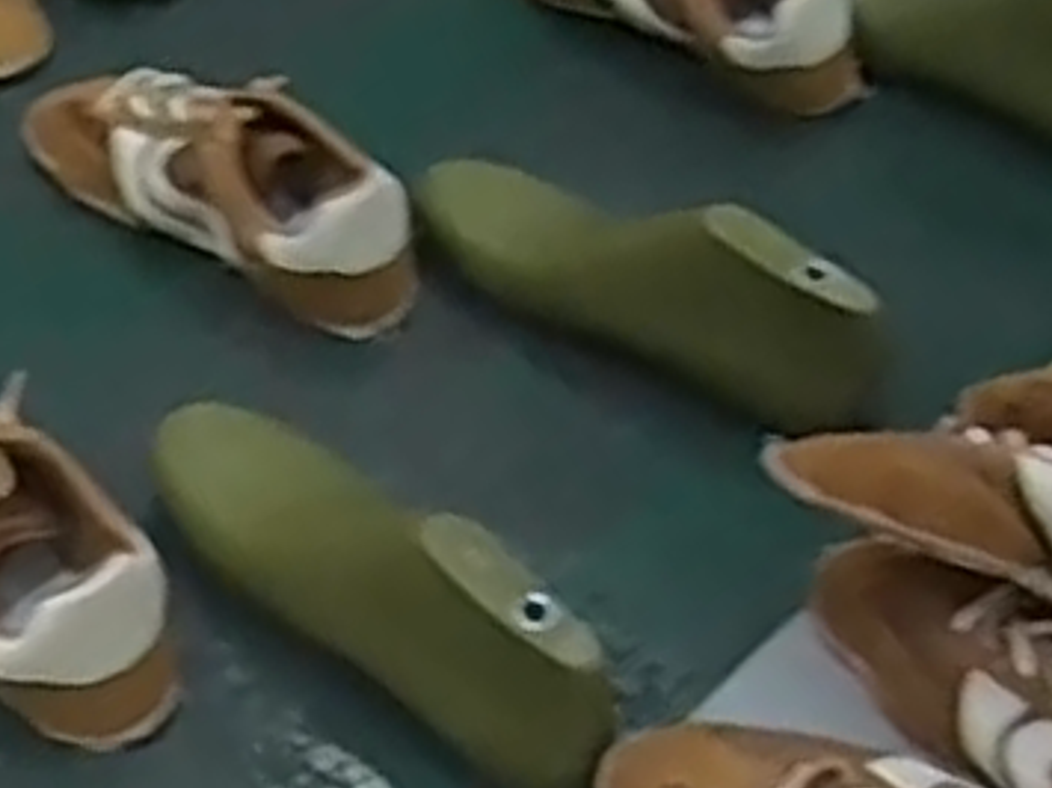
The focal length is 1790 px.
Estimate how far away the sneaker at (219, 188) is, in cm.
91.4
